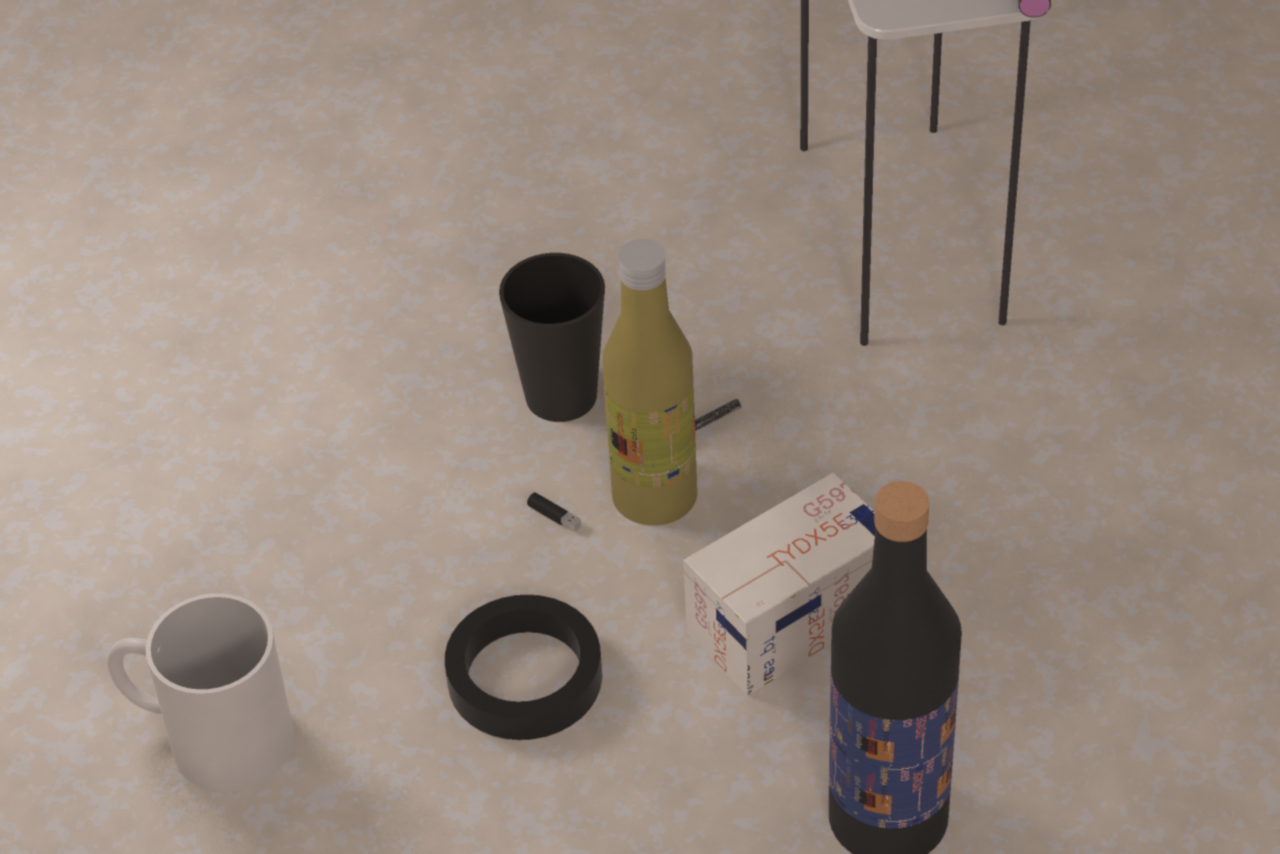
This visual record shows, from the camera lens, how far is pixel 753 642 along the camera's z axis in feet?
5.971

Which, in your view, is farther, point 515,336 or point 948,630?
point 515,336

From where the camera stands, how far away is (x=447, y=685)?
6.134 ft

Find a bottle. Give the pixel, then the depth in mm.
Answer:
(649, 396), 1864 mm

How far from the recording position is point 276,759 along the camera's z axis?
1.822 m

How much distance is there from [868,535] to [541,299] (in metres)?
0.321

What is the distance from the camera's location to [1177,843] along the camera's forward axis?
69.51 inches

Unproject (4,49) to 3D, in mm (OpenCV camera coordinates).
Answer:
(-526, -312, 2340)

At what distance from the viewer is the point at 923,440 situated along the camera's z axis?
6.575 feet

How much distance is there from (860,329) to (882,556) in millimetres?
496

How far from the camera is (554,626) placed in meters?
1.886

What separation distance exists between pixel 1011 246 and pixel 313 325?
51.9 cm

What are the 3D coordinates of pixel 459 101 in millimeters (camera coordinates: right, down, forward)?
(-145, -262, 2273)

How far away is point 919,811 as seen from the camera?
172.6 centimetres

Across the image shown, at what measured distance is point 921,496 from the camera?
1.570 m

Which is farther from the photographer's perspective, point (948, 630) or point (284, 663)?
point (284, 663)

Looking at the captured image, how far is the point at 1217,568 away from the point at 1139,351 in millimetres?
208

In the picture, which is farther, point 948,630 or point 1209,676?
point 1209,676
